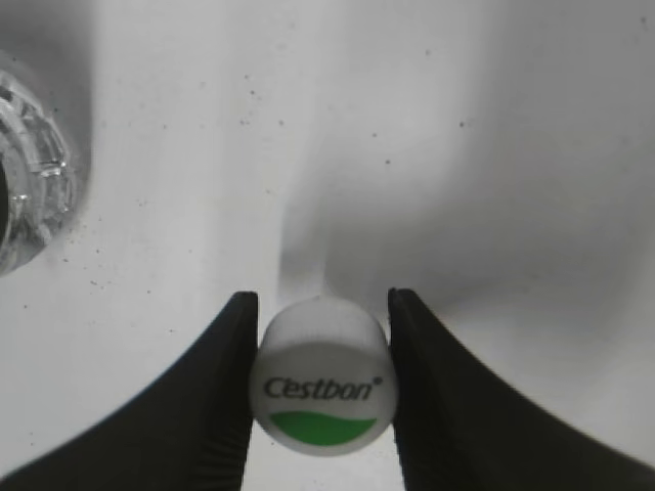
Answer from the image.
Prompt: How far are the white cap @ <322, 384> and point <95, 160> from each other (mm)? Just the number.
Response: 99

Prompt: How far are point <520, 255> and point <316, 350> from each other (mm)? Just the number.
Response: 56

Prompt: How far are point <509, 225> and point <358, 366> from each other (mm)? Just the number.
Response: 51

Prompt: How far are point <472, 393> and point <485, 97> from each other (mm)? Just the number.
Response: 67

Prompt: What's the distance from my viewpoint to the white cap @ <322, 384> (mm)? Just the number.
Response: 98

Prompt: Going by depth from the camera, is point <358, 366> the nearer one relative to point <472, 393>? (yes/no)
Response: no

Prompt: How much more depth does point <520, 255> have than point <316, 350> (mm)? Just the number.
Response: 23

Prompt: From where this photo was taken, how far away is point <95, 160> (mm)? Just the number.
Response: 150

